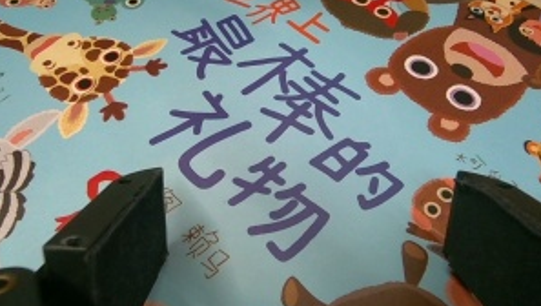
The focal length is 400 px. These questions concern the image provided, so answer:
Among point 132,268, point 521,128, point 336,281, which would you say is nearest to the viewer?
point 132,268

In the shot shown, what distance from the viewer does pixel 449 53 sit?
145mm

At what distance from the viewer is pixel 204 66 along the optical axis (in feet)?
0.461

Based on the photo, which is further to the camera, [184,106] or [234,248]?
[184,106]

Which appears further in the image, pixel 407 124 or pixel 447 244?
pixel 407 124

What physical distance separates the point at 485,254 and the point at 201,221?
0.223 ft

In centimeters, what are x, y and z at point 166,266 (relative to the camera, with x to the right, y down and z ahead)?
(-2.7, 2.9, 10.0)

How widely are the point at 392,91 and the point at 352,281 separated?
0.220 feet

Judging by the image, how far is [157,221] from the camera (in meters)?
0.080

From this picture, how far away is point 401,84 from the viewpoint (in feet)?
0.447

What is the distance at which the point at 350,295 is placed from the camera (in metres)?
0.096

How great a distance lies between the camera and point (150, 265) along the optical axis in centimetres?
7.6

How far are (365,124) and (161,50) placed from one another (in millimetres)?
78

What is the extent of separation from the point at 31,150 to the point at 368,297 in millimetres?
106

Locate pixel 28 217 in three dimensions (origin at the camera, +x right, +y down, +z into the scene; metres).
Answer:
(-0.066, 0.018, 0.107)

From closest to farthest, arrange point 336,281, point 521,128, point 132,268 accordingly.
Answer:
point 132,268 < point 336,281 < point 521,128

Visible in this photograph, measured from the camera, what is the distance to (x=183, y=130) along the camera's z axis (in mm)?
125

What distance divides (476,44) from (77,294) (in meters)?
0.152

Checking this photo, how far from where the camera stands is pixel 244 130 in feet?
0.409

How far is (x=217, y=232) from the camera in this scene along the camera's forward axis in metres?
0.105

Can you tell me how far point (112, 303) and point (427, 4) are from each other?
0.158m

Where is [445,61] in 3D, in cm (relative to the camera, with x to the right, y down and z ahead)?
(6.3, -3.3, 14.3)
